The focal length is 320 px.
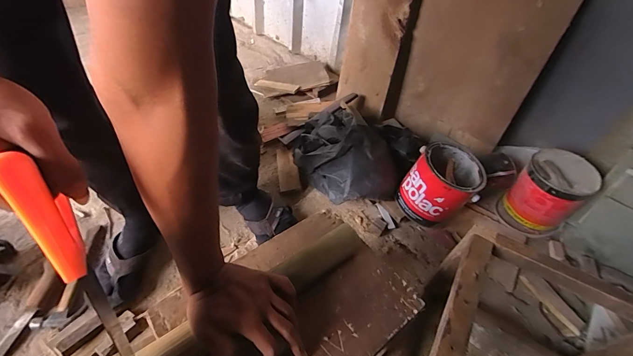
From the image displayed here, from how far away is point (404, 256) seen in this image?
0.776m

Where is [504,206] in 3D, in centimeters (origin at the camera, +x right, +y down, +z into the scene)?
(52.0, 7.9, 88.5)

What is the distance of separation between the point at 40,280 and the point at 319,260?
0.632 metres

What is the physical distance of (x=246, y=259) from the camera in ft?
1.617

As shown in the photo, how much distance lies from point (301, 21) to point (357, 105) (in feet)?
1.833

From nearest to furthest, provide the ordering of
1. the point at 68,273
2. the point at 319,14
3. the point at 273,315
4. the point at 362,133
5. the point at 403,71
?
the point at 68,273 < the point at 273,315 < the point at 362,133 < the point at 403,71 < the point at 319,14

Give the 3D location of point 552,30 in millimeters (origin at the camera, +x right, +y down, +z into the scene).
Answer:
(560, -351, 762)

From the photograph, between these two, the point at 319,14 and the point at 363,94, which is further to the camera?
the point at 319,14

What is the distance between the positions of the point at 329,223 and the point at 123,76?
416mm

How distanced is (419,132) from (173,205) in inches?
36.56

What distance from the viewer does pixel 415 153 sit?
852mm

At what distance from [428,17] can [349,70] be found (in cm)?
27.7

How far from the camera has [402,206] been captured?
0.820 metres

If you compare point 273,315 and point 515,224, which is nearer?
point 273,315

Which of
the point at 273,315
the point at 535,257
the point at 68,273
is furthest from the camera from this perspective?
the point at 535,257

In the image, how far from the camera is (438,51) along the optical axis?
94.7cm

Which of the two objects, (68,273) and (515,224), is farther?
(515,224)

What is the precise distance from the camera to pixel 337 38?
128.7 centimetres

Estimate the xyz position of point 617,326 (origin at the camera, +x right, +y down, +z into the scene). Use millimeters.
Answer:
(640, 315, 682)

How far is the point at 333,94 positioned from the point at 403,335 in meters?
0.829

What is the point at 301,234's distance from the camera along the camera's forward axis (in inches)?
21.14

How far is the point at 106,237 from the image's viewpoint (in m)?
0.784

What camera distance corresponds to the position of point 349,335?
431 millimetres
